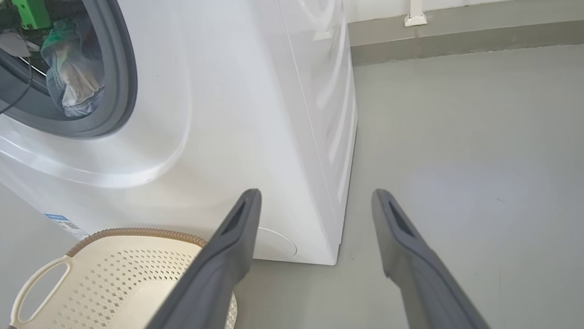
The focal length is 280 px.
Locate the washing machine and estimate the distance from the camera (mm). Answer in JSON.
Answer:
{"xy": [216, 90], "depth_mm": 231}

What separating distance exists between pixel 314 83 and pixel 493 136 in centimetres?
43.7

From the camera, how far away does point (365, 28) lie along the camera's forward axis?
88.9 cm

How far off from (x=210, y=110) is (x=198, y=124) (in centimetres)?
2.4

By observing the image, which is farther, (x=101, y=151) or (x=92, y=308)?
(x=92, y=308)

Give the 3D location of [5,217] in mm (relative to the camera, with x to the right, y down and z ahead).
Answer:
(-824, 154, 816)

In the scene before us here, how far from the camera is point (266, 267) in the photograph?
478mm

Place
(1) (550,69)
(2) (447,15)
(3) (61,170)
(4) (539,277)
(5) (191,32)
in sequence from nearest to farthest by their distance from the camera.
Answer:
(5) (191,32) → (4) (539,277) → (3) (61,170) → (1) (550,69) → (2) (447,15)

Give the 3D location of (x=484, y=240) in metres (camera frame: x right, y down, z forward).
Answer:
(0.284, 0.113, 0.401)

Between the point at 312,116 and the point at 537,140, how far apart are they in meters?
0.478

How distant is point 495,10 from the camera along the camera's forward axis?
0.772 m

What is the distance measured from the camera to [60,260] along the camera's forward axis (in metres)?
0.427

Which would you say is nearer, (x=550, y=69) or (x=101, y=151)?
(x=101, y=151)

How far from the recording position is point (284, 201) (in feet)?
1.065

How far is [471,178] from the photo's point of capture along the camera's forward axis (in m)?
0.480

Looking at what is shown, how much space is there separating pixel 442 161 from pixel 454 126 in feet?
0.365

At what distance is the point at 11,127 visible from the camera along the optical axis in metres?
0.384

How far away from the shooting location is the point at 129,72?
264 millimetres
